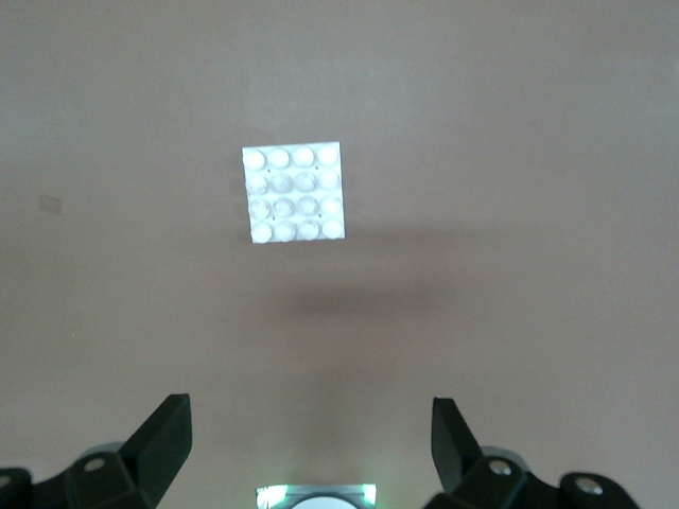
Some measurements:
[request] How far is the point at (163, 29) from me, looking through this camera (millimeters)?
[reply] 509
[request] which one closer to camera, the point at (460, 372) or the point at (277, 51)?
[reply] point at (277, 51)
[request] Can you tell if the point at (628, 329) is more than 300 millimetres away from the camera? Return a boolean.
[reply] true
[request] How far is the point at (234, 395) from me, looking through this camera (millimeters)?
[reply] 629
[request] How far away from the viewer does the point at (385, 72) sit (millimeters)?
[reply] 523
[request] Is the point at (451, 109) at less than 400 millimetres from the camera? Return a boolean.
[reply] false
